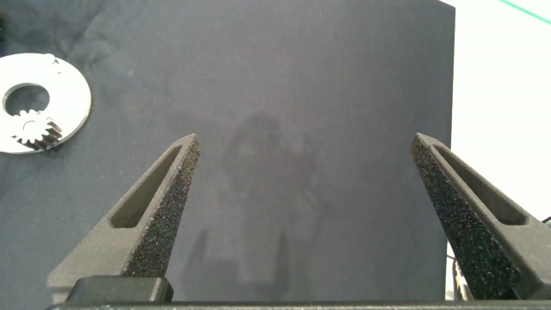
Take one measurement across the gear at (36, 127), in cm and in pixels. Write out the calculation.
True size ≈ 4.1 cm
Edge pixels: (28, 147), (42, 114)
Size in the image = √((42 − 28)² + (147 − 114)²) = 36 px
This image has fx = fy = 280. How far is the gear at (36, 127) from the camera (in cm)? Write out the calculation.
Distance from the camera = focal length × true size ÷ size in the image = 280 × 4.1 ÷ 36 = 31.9 cm
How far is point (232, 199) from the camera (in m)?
0.38
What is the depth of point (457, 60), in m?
0.55
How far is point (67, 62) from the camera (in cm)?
38.1
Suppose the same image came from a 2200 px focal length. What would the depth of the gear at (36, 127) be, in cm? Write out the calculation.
Distance from the camera = focal length × true size ÷ size in the image = 2200 × 4.1 ÷ 36 = 250.6 cm
